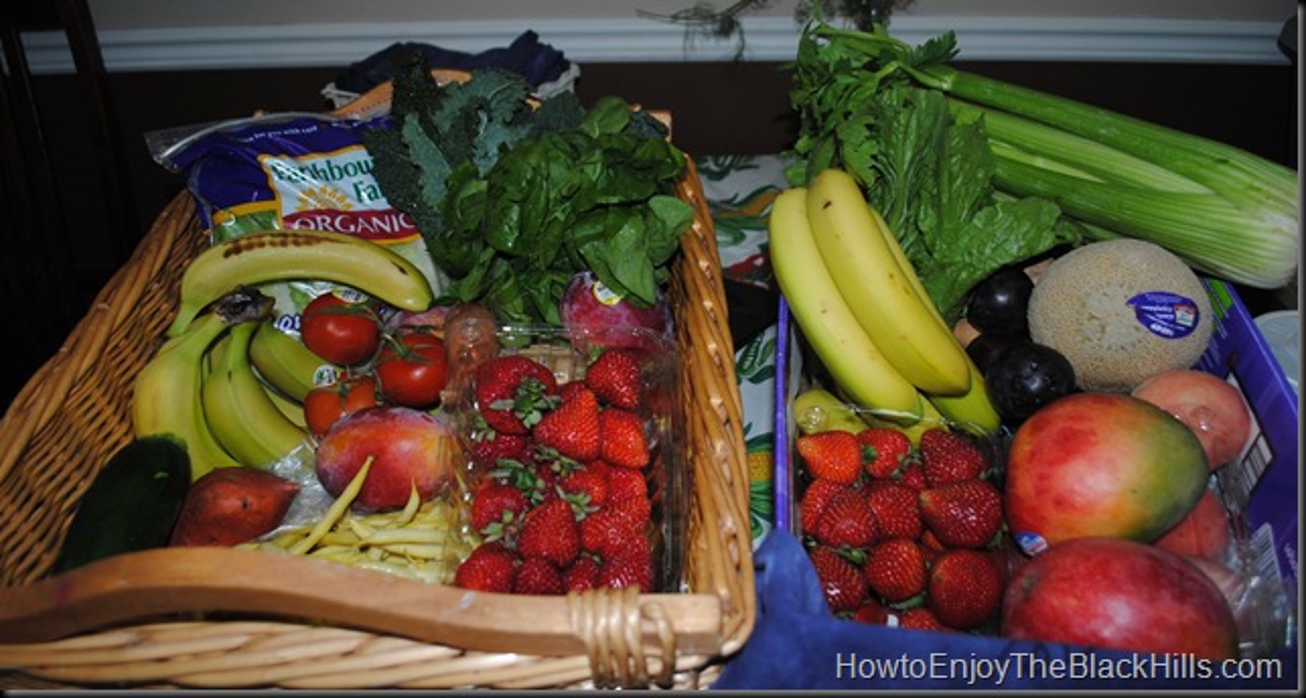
Question: how far is it pixel (718, 536) to the strawberry in container at (572, 463)
[a] 6.2 cm
[b] 13.2 cm
[c] 28.0 cm
Answer: b

Question: What's the spatial distance between the leafy green bunch at (532, 189) and the bunch of yellow banana at (248, 354)?
[a] 55.7 cm
[b] 25.9 cm
[c] 12.0 cm
[d] 119.8 cm
Answer: b

Question: For the log: distance between pixel (939, 134) and the cantaloupe melon at (1120, 313)?
[a] 75.8 cm
[b] 17.6 cm
[c] 8.5 cm
[d] 36.6 cm
Answer: b

Question: The strawberry in container at (572, 463) is it farther from camera than the bunch of yellow banana at (248, 354)?
[a] No
[b] Yes
Answer: a

Question: How far off is the leafy green bunch at (532, 189) from whoever took this picture?
[a] 39.7 cm
[b] 410.9 cm
[c] 188.5 cm
[d] 86.5 cm
Answer: d

Question: Taking depth into account, what's the distance between pixel (118, 518) and pixel (335, 177)?
[a] 20.9 cm
[b] 13.3 cm
[c] 52.0 cm
[d] 33.0 cm
Answer: d

Question: Who's closer to the camera, the cantaloupe melon or pixel (335, 177)?
[a] pixel (335, 177)
[b] the cantaloupe melon
Answer: b

